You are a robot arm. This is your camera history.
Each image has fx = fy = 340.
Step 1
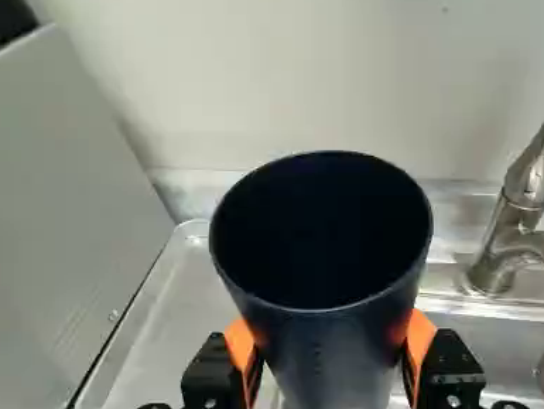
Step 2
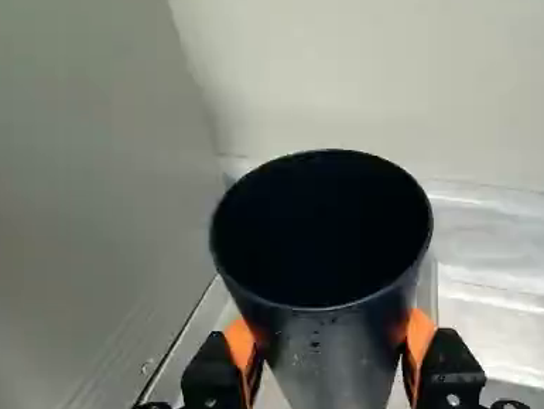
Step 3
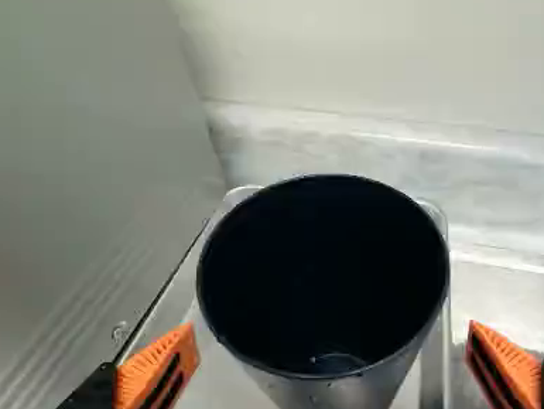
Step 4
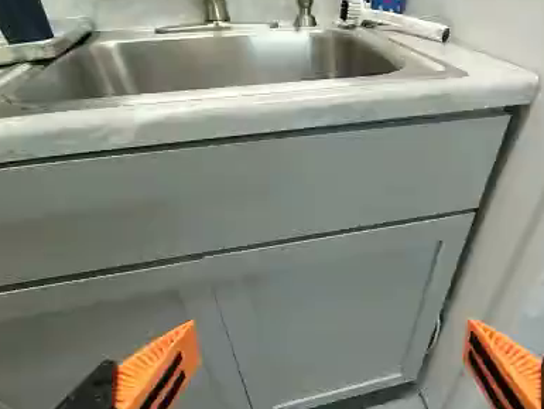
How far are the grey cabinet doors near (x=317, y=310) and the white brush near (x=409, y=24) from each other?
Around 52 centimetres
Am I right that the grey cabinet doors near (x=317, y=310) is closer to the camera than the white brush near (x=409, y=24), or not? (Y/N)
Y
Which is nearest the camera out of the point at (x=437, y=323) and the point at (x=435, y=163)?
The point at (x=435, y=163)
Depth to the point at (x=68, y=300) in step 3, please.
Around 22 centimetres
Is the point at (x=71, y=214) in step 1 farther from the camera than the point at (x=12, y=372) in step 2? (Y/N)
Y
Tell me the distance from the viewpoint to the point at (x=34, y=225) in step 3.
Around 20 centimetres
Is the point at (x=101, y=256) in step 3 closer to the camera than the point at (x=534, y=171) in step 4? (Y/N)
Y
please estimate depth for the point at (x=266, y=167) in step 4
Around 39 centimetres
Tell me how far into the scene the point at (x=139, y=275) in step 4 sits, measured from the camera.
Around 43 centimetres
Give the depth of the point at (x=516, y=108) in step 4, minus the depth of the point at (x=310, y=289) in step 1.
19 centimetres
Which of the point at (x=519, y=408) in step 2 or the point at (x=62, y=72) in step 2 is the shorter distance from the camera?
The point at (x=519, y=408) in step 2
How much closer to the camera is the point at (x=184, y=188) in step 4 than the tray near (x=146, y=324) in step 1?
10 centimetres
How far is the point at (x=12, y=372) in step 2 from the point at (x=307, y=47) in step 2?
Around 31 centimetres
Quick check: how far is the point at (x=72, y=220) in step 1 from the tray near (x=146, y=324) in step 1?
Around 17 centimetres
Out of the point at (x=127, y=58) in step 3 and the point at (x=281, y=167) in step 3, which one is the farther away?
The point at (x=281, y=167) in step 3
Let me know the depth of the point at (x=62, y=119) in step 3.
Around 21 centimetres
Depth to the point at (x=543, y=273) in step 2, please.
Around 32 centimetres
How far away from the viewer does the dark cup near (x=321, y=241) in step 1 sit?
Around 17 centimetres
